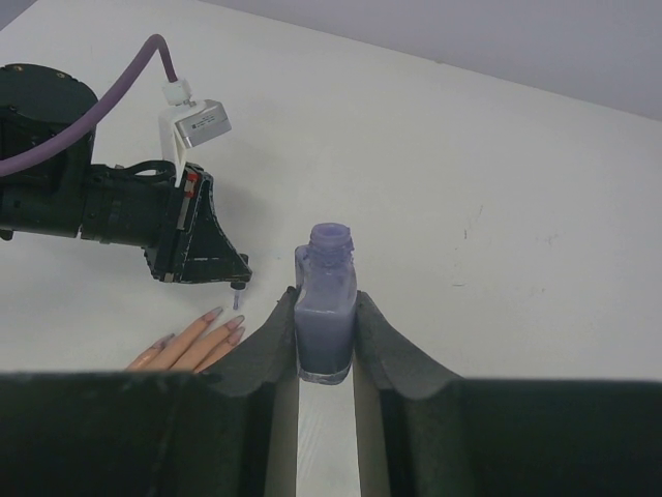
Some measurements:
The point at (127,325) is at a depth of 43 centimetres.
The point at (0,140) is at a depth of 24 centimetres.
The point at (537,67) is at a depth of 58 centimetres.
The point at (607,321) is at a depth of 43 centimetres.
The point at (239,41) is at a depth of 65 centimetres.
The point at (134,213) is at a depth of 32 centimetres.
